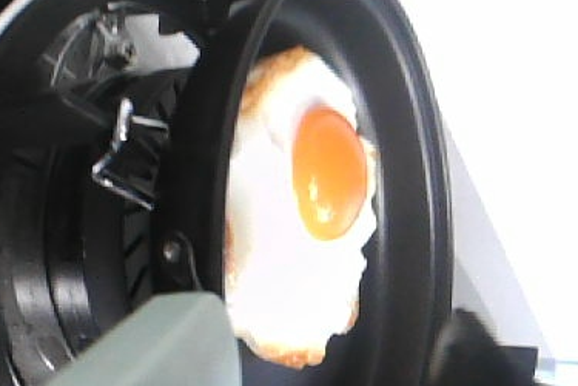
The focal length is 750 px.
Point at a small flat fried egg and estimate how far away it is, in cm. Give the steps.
Location: (302, 204)
Edges: (297, 368), (305, 48)
Size in pixels = √((305 − 297)² + (368 − 48)²) = 320 px
Physical size ≈ 9.7 cm
Distance = focal length × physical size / size in pixels = 750 × 9.7 / 320 = 22.7 cm
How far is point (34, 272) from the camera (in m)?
0.211
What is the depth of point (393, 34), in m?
0.258
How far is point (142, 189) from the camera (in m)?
0.175
